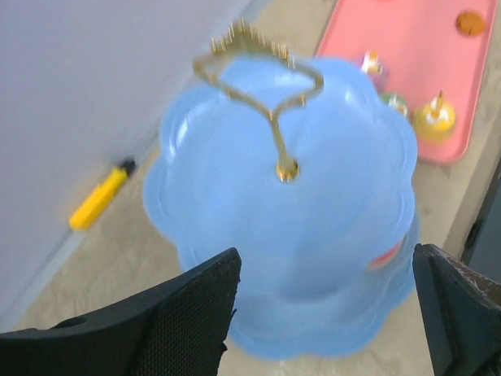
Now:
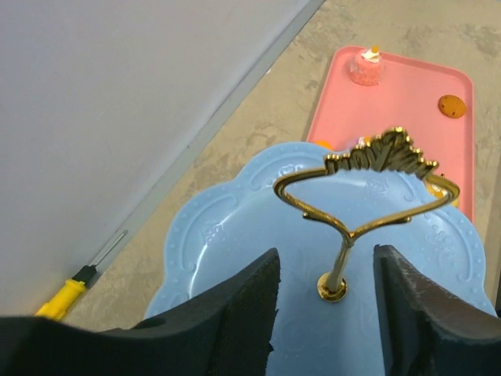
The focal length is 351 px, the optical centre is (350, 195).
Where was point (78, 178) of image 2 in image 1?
[112, 81]
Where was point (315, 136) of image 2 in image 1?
[326, 51]
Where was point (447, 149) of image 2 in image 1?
[456, 69]
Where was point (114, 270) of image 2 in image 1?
[148, 163]
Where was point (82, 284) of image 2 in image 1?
[125, 171]
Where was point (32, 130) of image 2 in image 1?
[70, 35]
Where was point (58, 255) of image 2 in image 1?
[103, 147]
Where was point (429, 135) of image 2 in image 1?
[439, 55]
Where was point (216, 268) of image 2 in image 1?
[198, 148]
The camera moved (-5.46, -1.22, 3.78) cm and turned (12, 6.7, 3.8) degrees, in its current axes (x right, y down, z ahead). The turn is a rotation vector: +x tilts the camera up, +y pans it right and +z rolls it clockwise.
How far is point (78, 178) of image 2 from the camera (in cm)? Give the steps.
In image 1: (112, 81)
Lens distortion: small
Corrected for the turn = (112, 81) rotated by (-12, -6.7, -3.8) degrees = (54, 169)
Parallax in x = 54 − 78 = -24 px
Pixels from centre = 54 − 350 = -296 px
Depth = (focal length × move right − pixels from centre × move ahead) ÷ parallax = (351 × (-5.46) − (-296) × 3.78) ÷ (-24) = (-1916.46 − (-1118.88)) ÷ (-24) = -797.58 ÷ (-24) = 33.2 cm
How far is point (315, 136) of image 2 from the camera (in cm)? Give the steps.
In image 1: (326, 51)
Lens distortion: small
Corrected for the turn = (326, 51) rotated by (-12, -6.7, -3.8) degrees = (280, 133)
Parallax in x = 280 − 315 = -35 px
Pixels from centre = 280 − 350 = -70 px
Depth = (focal length × move right − pixels from centre × move ahead) ÷ parallax = (351 × (-5.46) − (-70) × 3.78) ÷ (-35) = (-1916.46 − (-264.6)) ÷ (-35) = -1651.86 ÷ (-35) = 47.2 cm
